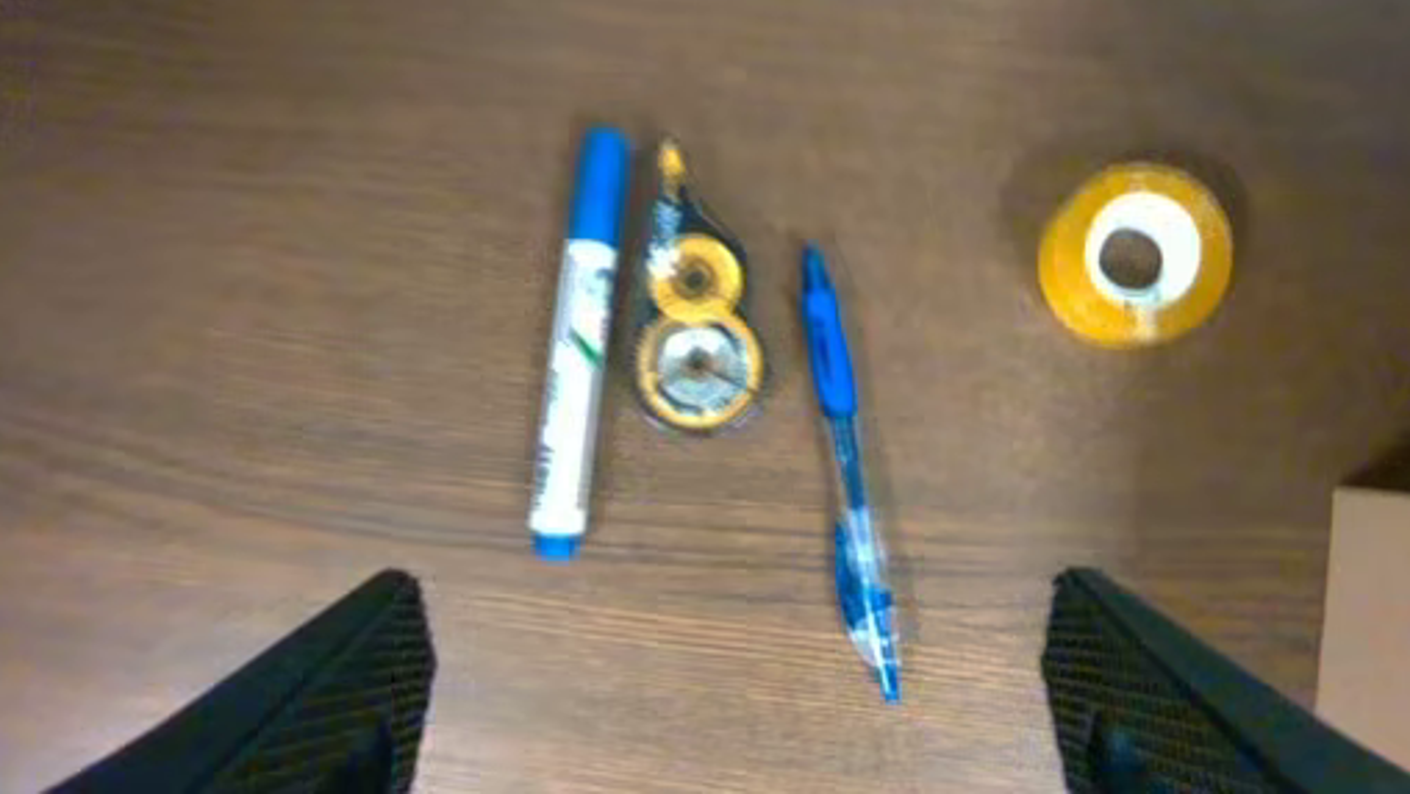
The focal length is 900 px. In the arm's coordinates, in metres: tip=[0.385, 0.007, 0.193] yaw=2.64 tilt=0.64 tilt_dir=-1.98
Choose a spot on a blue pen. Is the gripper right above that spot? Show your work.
Blue pen: at (861, 570)
Going straight down, the gripper lands at: (784, 511)
Offset right in the picture ≈ 0.024 m
Offset up in the picture ≈ -0.017 m
Picture right, in the arm's axes = (cos(yaw), sin(yaw)) = (cos(2.64), sin(2.64)) = (-0.877, 0.481)
Picture up, in the arm's axes = (-sin(yaw), cos(yaw)) = (-0.481, -0.877)
Move = offset right * picture right + offset up * picture up = 0.024 * (-0.877, 0.481) + (-0.017) * (-0.481, -0.877) = (-0.013, 0.026) m
Target = tip + move = (0.385, 0.007) + (-0.013, 0.026) = (0.372, 0.033) m
Length of the move = sqrt((-0.013)^2 + 0.026^2) = 0.029 m
Lined up (within 0.02 m)? 0.029 >= 0.02, so no
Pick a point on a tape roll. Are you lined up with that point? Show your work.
Tape roll: at (1139, 303)
Going straight down, the gripper lands at: (784, 511)
Offset right in the picture ≈ 0.111 m
Offset up in the picture ≈ 0.066 m
Picture right, in the arm's axes = (cos(yaw), sin(yaw)) = (cos(2.64), sin(2.64)) = (-0.877, 0.481)
Picture up, in the arm's axes = (-sin(yaw), cos(yaw)) = (-0.481, -0.877)
Move = offset right * picture right + offset up * picture up = 0.111 * (-0.877, 0.481) + 0.066 * (-0.481, -0.877) = (-0.129, -0.004) m
Target = tip + move = (0.385, 0.007) + (-0.129, -0.004) = (0.256, 0.003) m
Length of the move = sqrt((-0.129)^2 + (-0.004)^2) = 0.129 m
Lined up (within 0.02 m)? 0.129 >= 0.02, so no
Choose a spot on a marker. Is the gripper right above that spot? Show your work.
Marker: at (600, 184)
Going straight down, the gripper lands at: (784, 511)
Offset right in the picture ≈ -0.061 m
Offset up in the picture ≈ 0.107 m
Picture right, in the arm's axes = (cos(yaw), sin(yaw)) = (cos(2.64), sin(2.64)) = (-0.877, 0.481)
Picture up, in the arm's axes = (-sin(yaw), cos(yaw)) = (-0.481, -0.877)
Move = offset right * picture right + offset up * picture up = -0.061 * (-0.877, 0.481) + 0.107 * (-0.481, -0.877) = (0.002, -0.123) m
Target = tip + move = (0.385, 0.007) + (0.002, -0.123) = (0.387, -0.116) m
Length of the move = sqrt(0.002^2 + (-0.123)^2) = 0.123 m
Lined up (within 0.02 m)? 0.123 >= 0.02, so no
